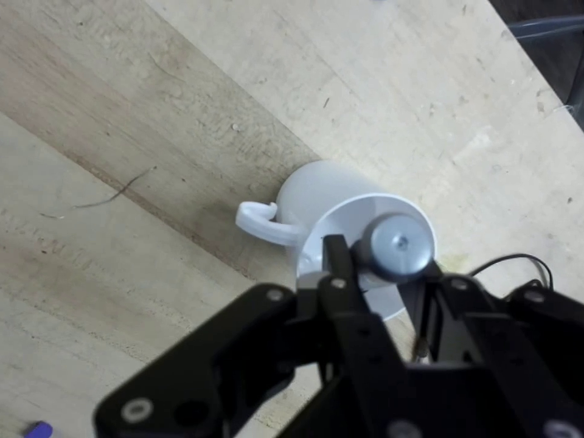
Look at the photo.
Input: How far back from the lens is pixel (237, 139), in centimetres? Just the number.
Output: 26.5
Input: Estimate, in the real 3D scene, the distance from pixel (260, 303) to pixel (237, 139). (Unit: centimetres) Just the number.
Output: 16.7
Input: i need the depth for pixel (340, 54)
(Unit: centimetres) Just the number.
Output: 26.0
